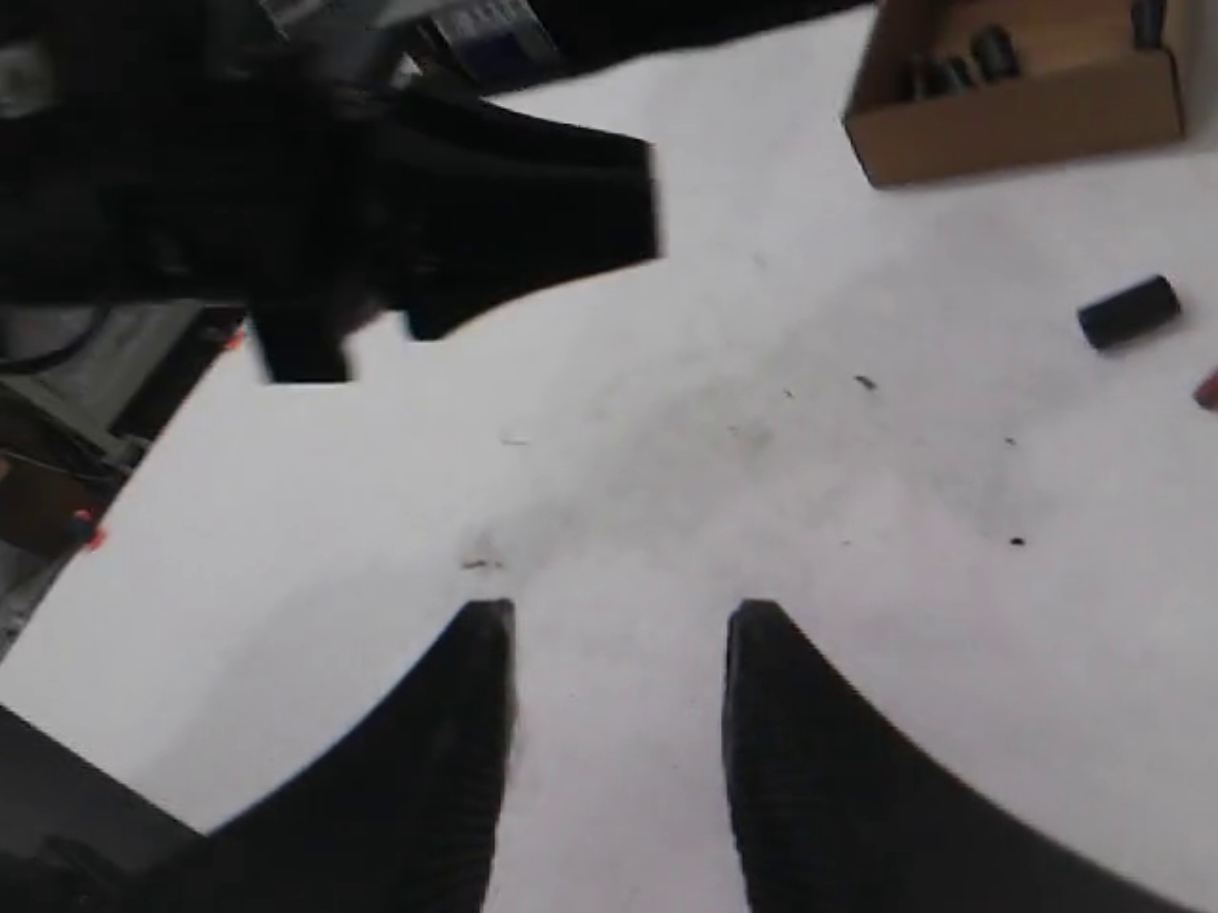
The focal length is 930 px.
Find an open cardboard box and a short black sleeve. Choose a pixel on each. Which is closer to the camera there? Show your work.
Open cardboard box: at (1019, 86), depth ≈ 45.0 cm
Short black sleeve: at (1127, 310), depth ≈ 38.6 cm
Depths: 38.6 < 45.0
Closer to the camera: short black sleeve
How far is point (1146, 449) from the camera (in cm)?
36.5
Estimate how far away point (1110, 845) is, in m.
0.293
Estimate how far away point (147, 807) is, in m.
0.539
